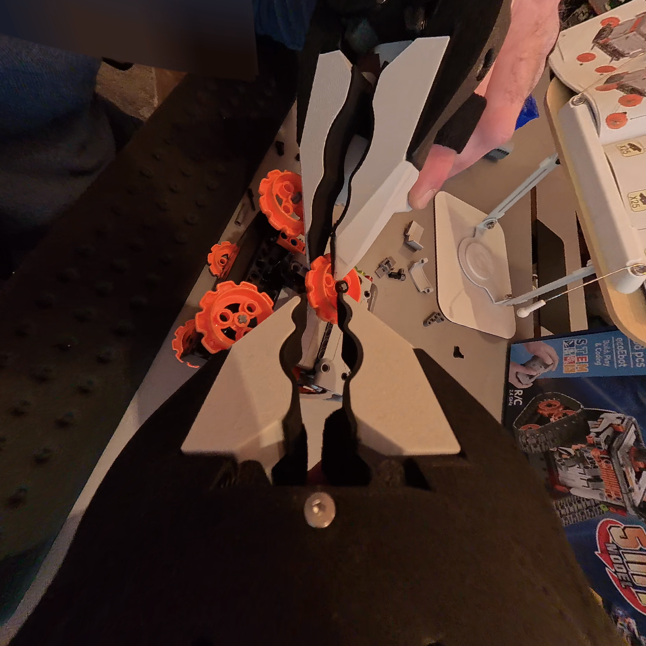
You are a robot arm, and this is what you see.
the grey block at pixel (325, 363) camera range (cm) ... 17.5
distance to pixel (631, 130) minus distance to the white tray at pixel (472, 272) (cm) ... -15.2
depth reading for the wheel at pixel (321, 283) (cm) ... 14.2
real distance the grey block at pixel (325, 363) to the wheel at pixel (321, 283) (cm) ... 5.7
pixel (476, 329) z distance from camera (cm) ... 39.4
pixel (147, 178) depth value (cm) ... 23.1
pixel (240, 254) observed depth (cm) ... 17.3
